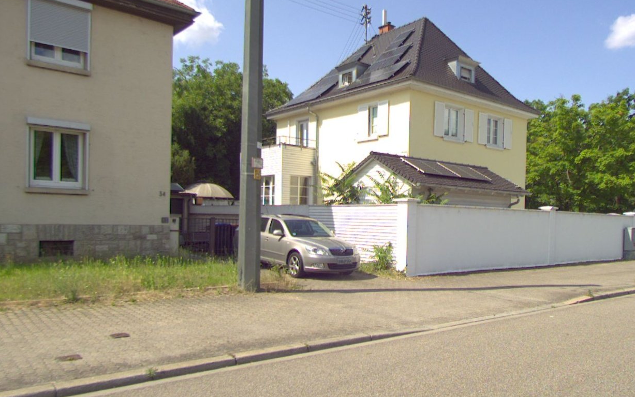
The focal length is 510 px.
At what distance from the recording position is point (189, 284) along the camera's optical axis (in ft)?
32.8

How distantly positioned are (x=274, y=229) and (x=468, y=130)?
12.6 metres

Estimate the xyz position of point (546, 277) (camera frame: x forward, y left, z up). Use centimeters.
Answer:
(1339, -617, -205)

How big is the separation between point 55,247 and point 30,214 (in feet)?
3.25

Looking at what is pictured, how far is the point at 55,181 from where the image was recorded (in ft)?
45.0

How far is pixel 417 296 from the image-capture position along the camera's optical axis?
33.3 ft

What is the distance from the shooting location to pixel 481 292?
10873 mm

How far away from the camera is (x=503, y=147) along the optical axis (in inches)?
991

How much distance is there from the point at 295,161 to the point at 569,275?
583 inches

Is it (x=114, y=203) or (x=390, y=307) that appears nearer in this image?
(x=390, y=307)

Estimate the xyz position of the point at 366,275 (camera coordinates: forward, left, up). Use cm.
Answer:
(1332, -130, -193)

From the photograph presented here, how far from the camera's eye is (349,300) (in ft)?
31.2

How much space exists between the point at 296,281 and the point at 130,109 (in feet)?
23.4

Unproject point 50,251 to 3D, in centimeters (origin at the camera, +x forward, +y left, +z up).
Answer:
(1353, 677, -131)

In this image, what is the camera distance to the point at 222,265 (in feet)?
40.9

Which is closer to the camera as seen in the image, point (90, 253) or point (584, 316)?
point (584, 316)

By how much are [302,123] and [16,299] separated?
23.3 meters

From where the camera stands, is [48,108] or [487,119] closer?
[48,108]

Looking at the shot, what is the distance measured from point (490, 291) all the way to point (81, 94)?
1134cm

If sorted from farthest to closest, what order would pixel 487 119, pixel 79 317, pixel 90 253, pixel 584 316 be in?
pixel 487 119 → pixel 90 253 → pixel 584 316 → pixel 79 317

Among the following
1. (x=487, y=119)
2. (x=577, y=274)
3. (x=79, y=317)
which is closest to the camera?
(x=79, y=317)

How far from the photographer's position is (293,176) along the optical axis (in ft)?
98.2

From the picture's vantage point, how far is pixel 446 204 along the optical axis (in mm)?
14315
